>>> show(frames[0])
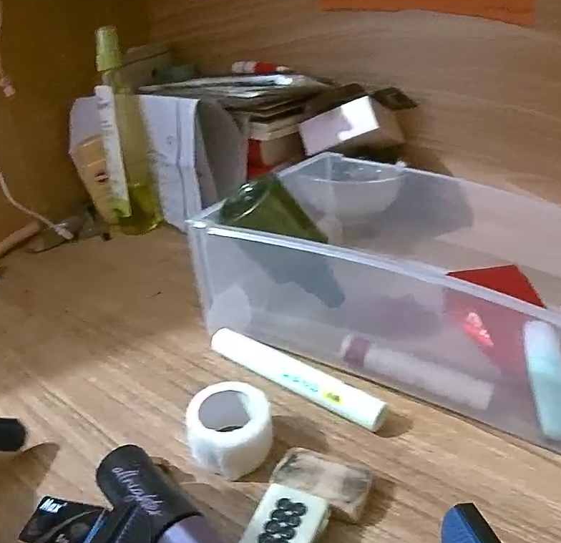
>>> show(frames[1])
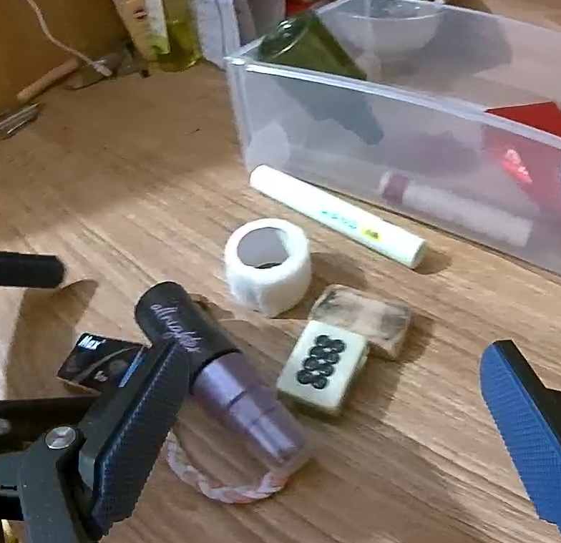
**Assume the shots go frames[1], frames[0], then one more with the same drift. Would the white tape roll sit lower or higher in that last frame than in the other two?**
Lower

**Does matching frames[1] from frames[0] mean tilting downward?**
Yes

